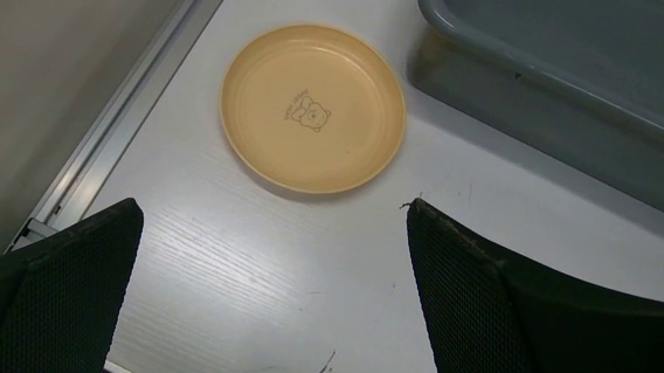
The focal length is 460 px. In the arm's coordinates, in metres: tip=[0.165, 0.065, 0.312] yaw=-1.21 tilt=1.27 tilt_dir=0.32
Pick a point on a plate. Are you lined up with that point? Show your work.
Plate: pixel (315, 112)
Spot straight below the gripper: (243, 292)
Error right in the picture ≈ 0.069 m
Error up in the picture ≈ 0.188 m
Picture right, in the arm's axes = (cos(yaw), sin(yaw)) = (cos(-1.21), sin(-1.21)) = (0.353, -0.936)
Picture up, in the arm's axes = (-sin(yaw), cos(yaw)) = (0.936, 0.353)
Move = error right × picture right + error up × picture up = 0.069 × (0.353, -0.936) + 0.188 × (0.936, 0.353) = (0.200, 0.002) m
Target = tip + move = (0.165, 0.065) + (0.200, 0.002) = (0.365, 0.067) m
Length of the move = √(0.200² + 0.002²) = 0.200 m
Lined up (within 0.02 m)? 0.200 ≥ 0.02, so no
